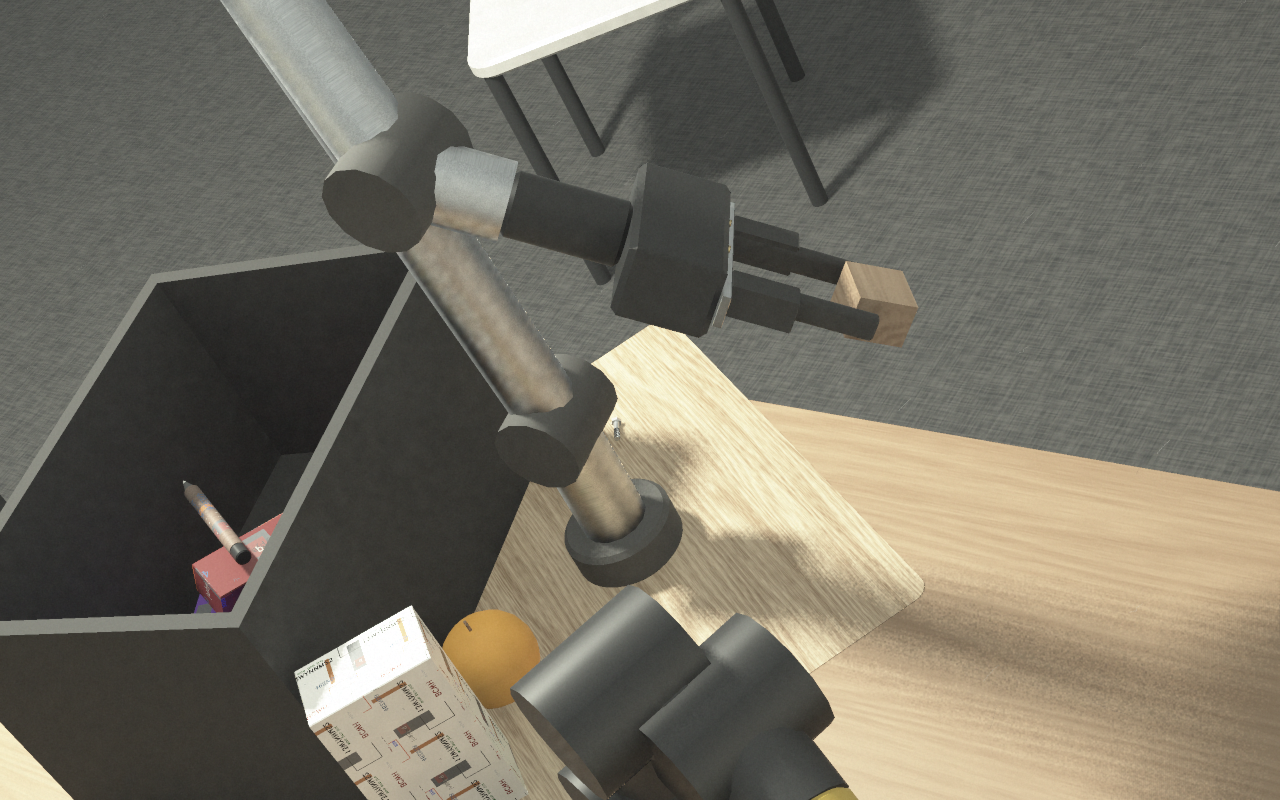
What's farther from the viewpoint: the marker at column 217, row 524 or the box at column 406, row 718?
the marker
Depth-wise, pixel column 654, row 694 or the block at column 878, row 299: which comes first?
pixel column 654, row 694
is pixel column 127, row 416 closer than 10ft to the camera
Yes or no?
yes
Camera-to-pixel column 368, row 698 range?
~4.6ft
What distance is there between the marker at column 217, row 524 and the box at column 406, row 718?
~1.2ft
How far away does pixel column 444, row 628 sit from the point where this was shot?
~5.4ft
From where this photo was taken, how far away is pixel column 448, row 794?
~4.9ft
In this photo, does pixel column 31, row 125 lie less than 20ft from the point the shot was taken from? Yes or no?
yes
